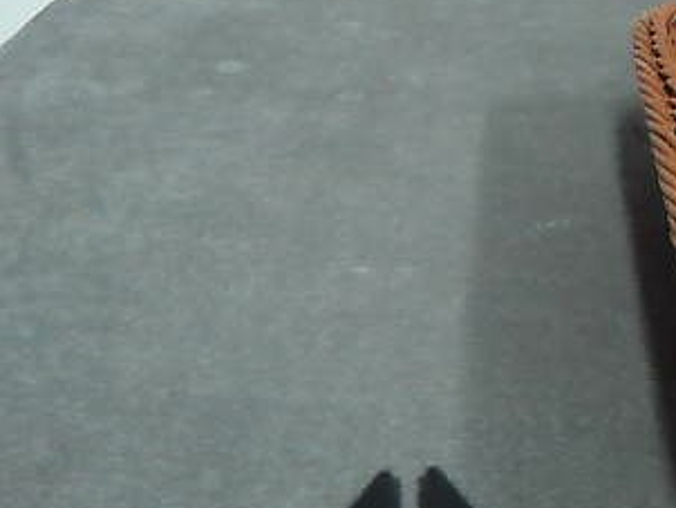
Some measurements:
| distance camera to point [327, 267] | 373 mm. |
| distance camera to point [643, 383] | 311 mm. |
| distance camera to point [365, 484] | 281 mm. |
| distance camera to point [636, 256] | 372 mm. |
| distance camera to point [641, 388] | 309 mm. |
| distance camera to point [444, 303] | 351 mm. |
